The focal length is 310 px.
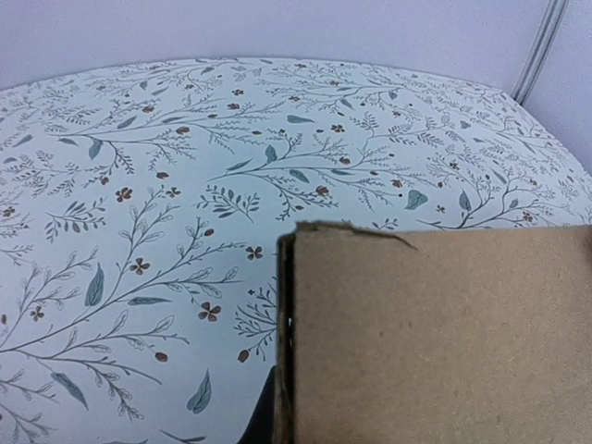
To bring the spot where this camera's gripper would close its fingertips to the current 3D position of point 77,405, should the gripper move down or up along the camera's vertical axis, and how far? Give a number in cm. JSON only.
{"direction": "down", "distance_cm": 5.8}

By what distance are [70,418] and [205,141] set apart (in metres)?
0.27

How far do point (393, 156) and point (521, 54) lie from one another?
55.3cm

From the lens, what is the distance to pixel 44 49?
0.38m

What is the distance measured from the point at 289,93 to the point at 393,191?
0.666 ft

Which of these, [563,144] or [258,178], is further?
[563,144]

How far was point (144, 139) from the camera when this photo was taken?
0.987 feet

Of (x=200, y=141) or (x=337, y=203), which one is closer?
(x=337, y=203)

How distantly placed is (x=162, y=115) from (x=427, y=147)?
0.32 m

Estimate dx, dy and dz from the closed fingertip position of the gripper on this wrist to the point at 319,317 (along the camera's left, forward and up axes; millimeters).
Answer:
(-4, -41, 36)

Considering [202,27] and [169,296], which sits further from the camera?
[202,27]

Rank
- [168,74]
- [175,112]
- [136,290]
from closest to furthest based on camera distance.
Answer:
[136,290] → [175,112] → [168,74]

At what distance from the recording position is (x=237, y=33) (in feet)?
1.49

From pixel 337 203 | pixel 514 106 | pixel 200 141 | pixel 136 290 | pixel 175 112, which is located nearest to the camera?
pixel 136 290

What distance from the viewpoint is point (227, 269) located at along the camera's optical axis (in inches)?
8.30

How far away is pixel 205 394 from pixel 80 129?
1.069ft

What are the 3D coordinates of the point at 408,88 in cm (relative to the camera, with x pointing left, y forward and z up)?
(-19.0, 46.9, 21.4)

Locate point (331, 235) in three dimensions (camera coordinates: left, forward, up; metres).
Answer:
(-0.007, 0.061, -0.003)

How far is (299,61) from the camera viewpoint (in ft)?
1.59

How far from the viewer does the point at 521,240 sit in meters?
0.06

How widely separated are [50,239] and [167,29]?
388mm

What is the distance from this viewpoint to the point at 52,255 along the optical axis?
19.6 centimetres

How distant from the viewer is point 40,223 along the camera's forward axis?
0.21 m

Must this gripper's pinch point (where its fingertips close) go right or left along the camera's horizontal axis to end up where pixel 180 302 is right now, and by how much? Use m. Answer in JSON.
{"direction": "left", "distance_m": 0.073}

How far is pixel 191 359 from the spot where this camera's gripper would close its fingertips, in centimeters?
9.9

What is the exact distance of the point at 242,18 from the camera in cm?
43.4

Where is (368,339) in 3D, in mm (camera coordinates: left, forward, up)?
(-13, 50, -21)
